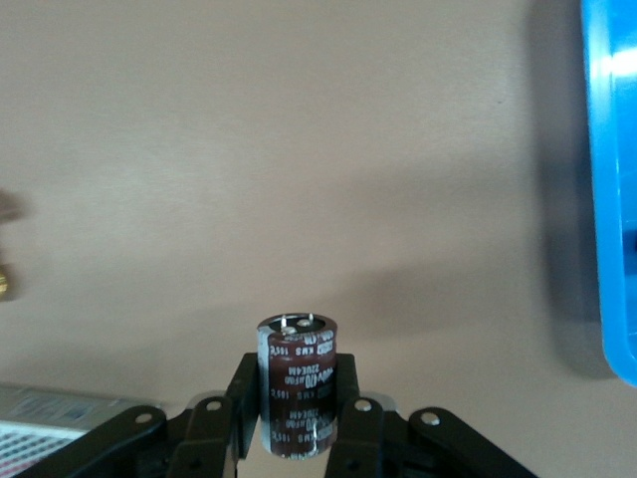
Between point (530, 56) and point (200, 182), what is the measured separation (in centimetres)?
21.8

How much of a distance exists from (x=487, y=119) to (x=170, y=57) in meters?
0.199

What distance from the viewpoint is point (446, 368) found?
0.871ft

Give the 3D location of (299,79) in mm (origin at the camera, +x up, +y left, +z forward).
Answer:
(101, 14, 236)

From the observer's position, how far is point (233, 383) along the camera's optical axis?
0.136m

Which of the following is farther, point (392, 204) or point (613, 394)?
point (613, 394)

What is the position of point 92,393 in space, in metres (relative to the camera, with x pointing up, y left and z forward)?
(-0.106, 0.161, 0.268)

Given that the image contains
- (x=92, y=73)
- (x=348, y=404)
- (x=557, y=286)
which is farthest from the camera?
(x=557, y=286)

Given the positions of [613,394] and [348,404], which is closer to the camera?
[348,404]

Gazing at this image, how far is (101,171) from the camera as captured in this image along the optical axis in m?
0.244

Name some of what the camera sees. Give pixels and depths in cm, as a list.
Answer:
- dark brown capacitor (297,382): 13.2 cm

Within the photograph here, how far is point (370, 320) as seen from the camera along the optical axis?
10.23 inches

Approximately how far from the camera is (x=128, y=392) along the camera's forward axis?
268mm

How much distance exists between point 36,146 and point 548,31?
0.325 meters

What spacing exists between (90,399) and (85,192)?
14.1 centimetres

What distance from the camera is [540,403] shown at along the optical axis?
0.270 meters

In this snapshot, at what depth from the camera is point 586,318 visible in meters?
0.259

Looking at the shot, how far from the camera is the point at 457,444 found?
98mm
